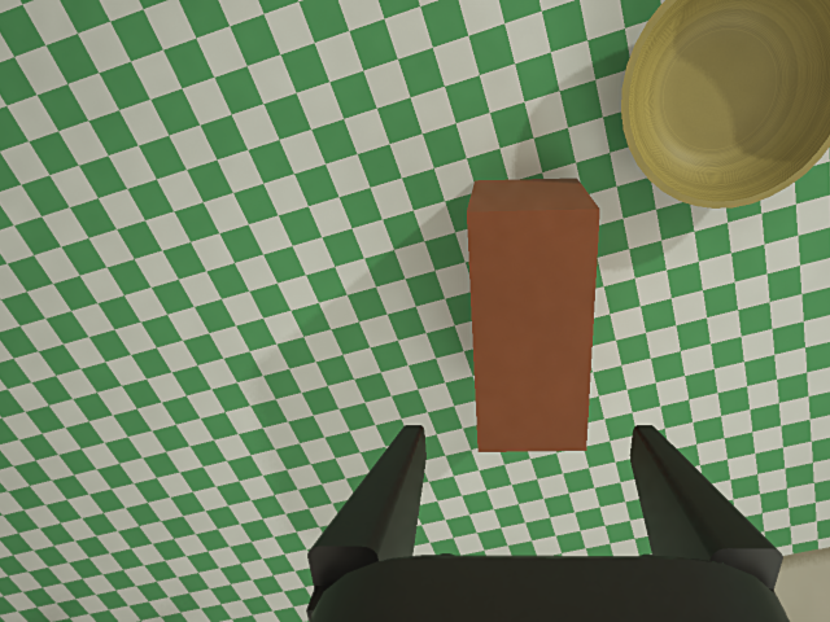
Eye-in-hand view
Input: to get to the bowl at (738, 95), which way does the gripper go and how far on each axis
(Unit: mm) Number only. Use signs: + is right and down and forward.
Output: (92, -91, 119)
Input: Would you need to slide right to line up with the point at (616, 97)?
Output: yes
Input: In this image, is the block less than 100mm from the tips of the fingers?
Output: yes
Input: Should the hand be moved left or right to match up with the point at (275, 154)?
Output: left
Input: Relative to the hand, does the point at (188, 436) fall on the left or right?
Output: left
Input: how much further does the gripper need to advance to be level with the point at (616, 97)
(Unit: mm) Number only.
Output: 123
